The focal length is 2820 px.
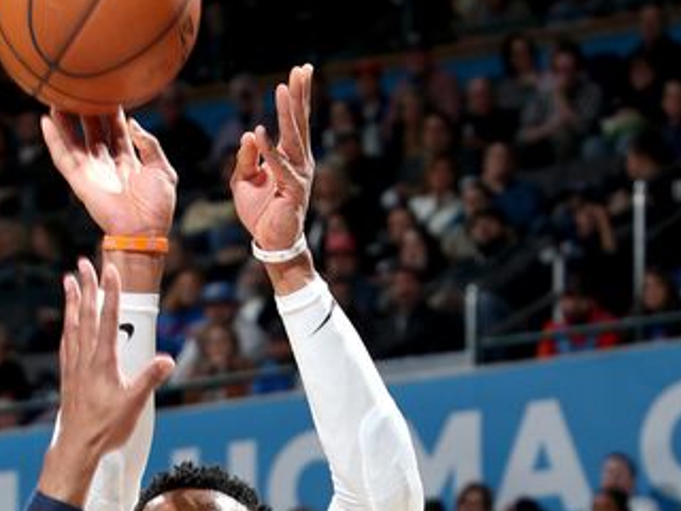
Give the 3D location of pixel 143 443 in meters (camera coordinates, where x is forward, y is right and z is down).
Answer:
(4.40, -0.31, 0.29)

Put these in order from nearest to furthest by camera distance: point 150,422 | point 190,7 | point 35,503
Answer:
point 35,503 → point 150,422 → point 190,7

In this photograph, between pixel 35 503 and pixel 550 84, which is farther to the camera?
pixel 550 84

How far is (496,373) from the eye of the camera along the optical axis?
13.0 metres

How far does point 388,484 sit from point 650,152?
9537mm

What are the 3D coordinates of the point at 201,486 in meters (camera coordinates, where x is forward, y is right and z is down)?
(4.80, -0.24, 0.39)

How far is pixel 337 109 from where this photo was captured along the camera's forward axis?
1590 cm

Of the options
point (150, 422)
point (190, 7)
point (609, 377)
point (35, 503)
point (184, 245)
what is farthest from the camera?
point (184, 245)

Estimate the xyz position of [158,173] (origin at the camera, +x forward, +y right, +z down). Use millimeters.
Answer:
(4797, -309, -140)

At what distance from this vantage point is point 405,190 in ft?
49.0

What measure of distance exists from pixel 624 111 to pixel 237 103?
10.7ft

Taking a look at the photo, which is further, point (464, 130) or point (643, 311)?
point (464, 130)

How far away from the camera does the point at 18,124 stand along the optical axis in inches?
718

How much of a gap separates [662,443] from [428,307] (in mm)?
1440

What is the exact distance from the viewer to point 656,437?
12641 mm

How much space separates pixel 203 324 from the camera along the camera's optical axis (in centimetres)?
1428

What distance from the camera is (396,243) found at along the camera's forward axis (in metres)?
14.3

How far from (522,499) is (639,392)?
108cm

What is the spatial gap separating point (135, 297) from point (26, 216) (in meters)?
12.8

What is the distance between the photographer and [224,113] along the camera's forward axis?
725 inches

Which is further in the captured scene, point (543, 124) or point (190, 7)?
point (543, 124)

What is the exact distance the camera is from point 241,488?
15.9 ft

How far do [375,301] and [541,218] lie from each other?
40.2 inches
